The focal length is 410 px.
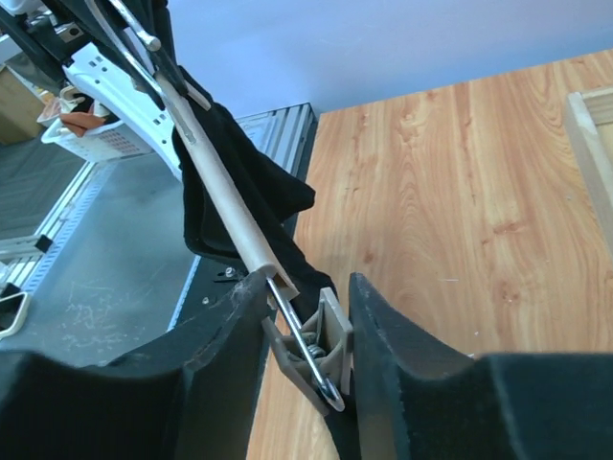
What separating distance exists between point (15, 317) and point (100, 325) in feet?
0.619

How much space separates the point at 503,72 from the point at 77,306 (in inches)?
32.07

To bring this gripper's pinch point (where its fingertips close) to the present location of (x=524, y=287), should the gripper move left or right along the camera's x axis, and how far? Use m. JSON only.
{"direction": "right", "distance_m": 0.230}

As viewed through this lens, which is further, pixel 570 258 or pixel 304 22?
pixel 304 22

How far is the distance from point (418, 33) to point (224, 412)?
0.715m

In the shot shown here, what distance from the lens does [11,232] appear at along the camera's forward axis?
2.875 meters

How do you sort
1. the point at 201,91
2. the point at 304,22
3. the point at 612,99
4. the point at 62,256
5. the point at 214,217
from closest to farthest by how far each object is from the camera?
the point at 214,217, the point at 201,91, the point at 612,99, the point at 304,22, the point at 62,256

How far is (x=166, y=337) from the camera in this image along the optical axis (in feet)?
0.292

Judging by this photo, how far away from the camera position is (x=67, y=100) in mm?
772

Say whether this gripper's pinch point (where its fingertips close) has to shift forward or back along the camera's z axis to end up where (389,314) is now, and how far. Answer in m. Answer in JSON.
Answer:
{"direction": "back", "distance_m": 0.050}

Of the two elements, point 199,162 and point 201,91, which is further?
point 201,91

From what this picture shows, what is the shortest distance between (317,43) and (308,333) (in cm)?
68.3

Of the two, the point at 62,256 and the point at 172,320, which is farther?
the point at 62,256

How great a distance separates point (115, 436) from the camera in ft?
0.164

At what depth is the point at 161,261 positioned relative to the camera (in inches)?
26.80

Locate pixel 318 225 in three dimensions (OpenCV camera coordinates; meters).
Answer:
(0.018, -0.006, 0.597)

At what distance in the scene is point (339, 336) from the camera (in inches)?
4.98

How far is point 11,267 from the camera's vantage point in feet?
2.718

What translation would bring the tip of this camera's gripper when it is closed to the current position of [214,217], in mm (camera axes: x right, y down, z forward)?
(-57, -27, 103)

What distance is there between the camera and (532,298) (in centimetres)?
41.4

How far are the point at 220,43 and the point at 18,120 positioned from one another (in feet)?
12.721

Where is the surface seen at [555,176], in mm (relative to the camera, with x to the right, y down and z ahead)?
(309, -66, 495)

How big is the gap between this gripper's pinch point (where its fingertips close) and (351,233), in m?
0.420

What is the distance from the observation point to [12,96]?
145.66 inches

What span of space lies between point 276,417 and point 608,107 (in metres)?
0.542

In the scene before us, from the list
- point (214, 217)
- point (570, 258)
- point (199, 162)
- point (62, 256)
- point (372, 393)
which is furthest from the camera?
point (62, 256)

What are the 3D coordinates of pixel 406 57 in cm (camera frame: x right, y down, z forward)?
(17.5, -29.9, 70.4)
